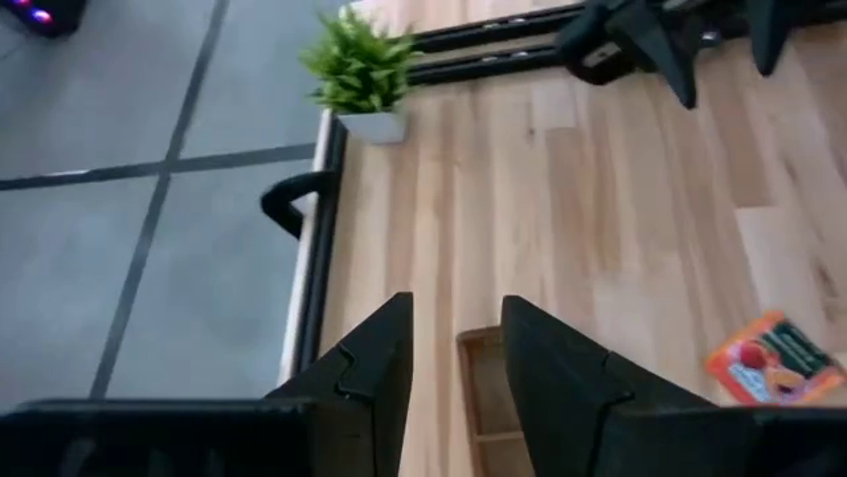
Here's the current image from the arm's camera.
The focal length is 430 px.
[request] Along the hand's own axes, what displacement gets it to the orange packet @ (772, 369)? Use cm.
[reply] right 26 cm, down 15 cm and forward 19 cm
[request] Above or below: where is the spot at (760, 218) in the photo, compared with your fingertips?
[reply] above
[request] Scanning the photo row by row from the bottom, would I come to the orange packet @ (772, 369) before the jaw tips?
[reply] yes
